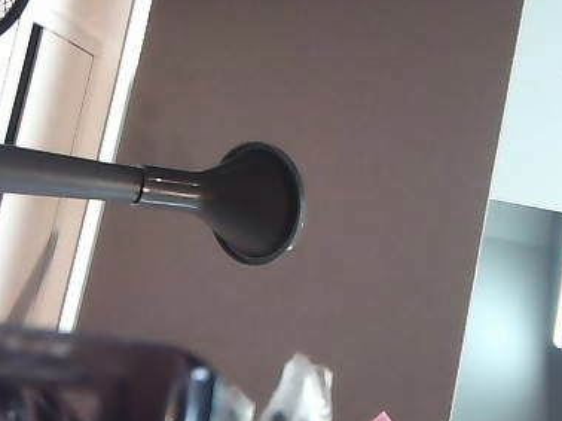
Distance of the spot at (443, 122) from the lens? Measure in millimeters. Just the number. 544
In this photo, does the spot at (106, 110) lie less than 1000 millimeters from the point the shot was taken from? Yes.
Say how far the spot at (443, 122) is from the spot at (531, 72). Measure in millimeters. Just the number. 1622
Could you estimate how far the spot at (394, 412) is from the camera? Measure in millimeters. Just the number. 541
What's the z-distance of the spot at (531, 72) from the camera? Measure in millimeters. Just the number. 1998
